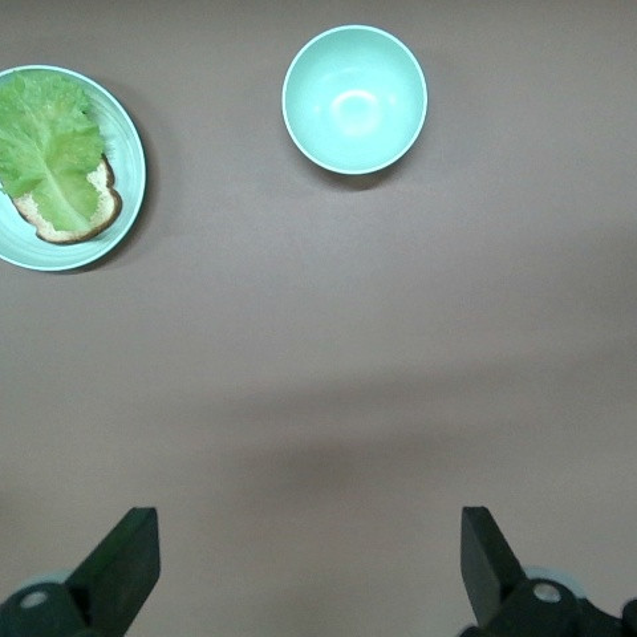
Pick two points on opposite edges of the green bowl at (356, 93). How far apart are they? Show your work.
Real size ≈ 13.4 cm
Opposite edges: (283, 99), (426, 99)
Apparent size = 426 - 283 = 143 px
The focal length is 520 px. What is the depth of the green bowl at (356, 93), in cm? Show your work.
Distance = focal length × real size / apparent size = 520 × 13.4 / 143 = 48.7 cm
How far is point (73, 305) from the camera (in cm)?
54.0
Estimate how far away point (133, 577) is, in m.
0.133
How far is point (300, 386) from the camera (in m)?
0.552
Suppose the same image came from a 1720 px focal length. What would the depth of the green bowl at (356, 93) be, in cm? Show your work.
Distance = focal length × real size / apparent size = 1720 × 13.4 / 143 = 161.2 cm
